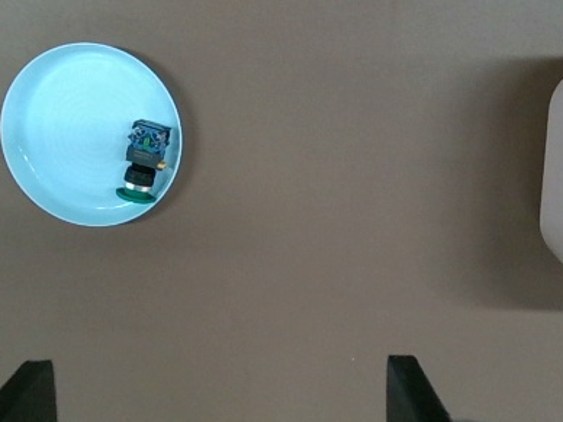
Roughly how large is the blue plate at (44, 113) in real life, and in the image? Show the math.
Actual size: about 18.4 cm
Edges: (91, 44), (91, 226)
Size in pixels = 226 - 44 = 182 px
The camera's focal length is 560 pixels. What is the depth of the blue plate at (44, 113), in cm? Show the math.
Distance from the camera = focal length * actual size / size in pixels = 560 * 18.4 / 182 = 56.6 cm
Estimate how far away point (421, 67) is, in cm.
53.8
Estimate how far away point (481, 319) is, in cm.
58.3
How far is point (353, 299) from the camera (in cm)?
58.9
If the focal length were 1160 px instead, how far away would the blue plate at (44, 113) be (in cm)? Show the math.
Distance from the camera = focal length * actual size / size in pixels = 1160 * 18.4 / 182 = 117.3 cm
